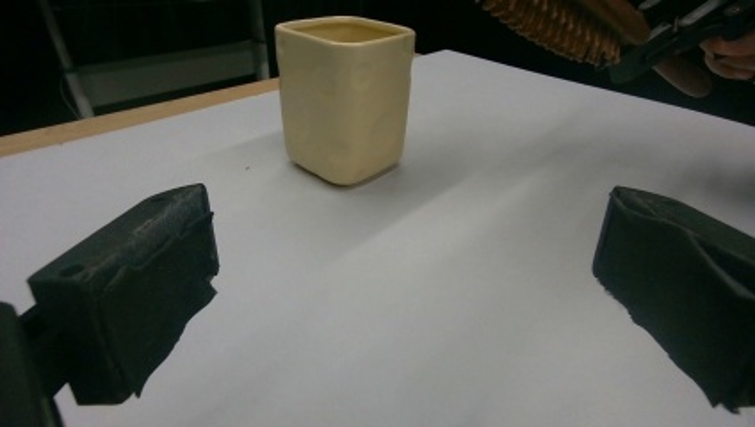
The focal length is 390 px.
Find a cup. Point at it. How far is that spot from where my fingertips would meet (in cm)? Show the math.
Where the fingertips would meet: at (412, 235), depth: about 11.2 cm
Cup: at (344, 54), depth: about 24.2 cm
Forward = object depth - fingertip depth = 24.2 - 11.2 = 13.0 cm
Right of the fingertips: about -3.0 cm
Down from the fingertips: about -10.6 cm
Total distance = sqrt(forward^2 + right^2 + down^2) = sqrt(13.0^2 + (-3.0)^2 + (-10.6)^2) = 17.0 cm
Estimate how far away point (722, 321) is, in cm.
5.9
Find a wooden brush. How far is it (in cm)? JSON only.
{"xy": [583, 29], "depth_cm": 23.0}
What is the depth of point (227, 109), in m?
0.43
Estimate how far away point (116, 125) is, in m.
0.41
